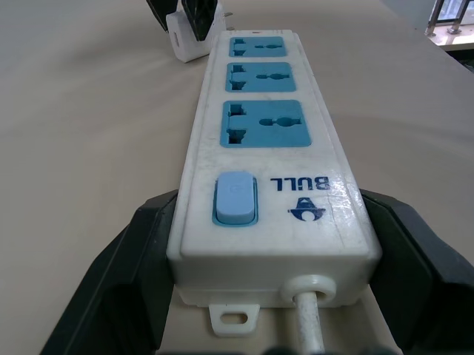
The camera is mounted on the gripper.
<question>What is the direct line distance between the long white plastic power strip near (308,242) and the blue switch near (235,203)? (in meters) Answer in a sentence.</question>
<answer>The distance of the long white plastic power strip near (308,242) from the blue switch near (235,203) is about 0.022 metres.</answer>
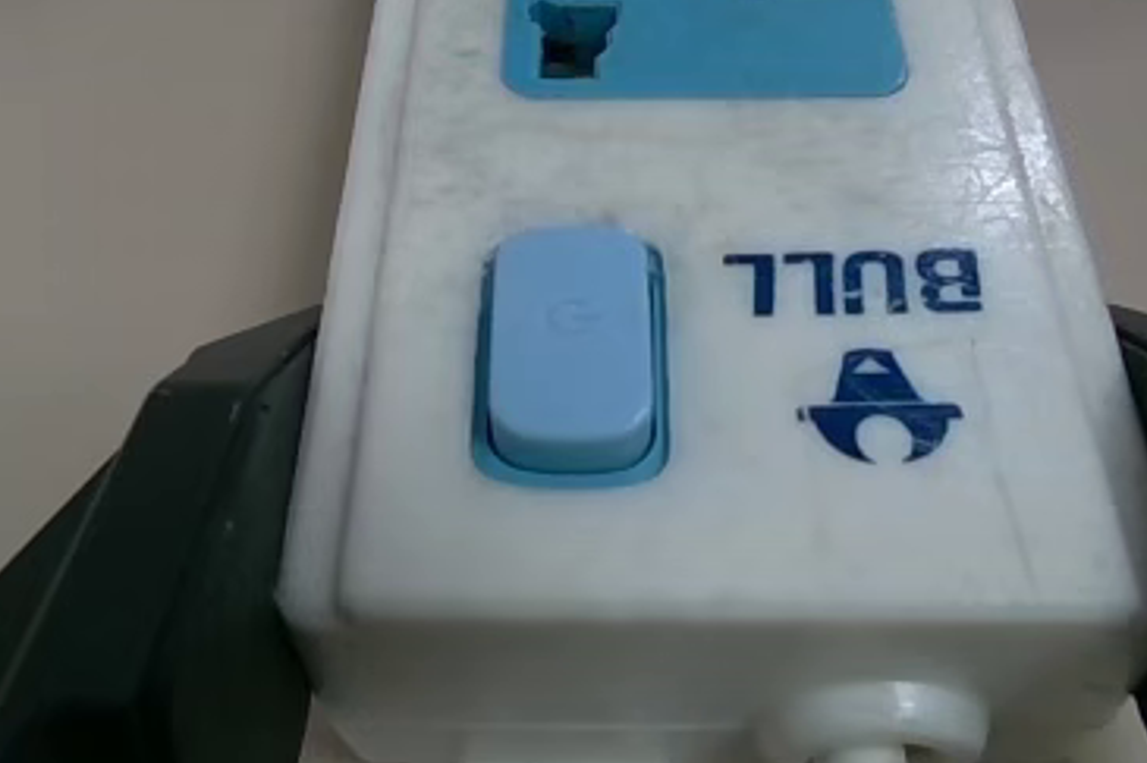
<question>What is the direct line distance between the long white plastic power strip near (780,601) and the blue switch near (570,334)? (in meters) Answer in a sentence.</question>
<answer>The distance of the long white plastic power strip near (780,601) from the blue switch near (570,334) is about 0.021 metres.</answer>
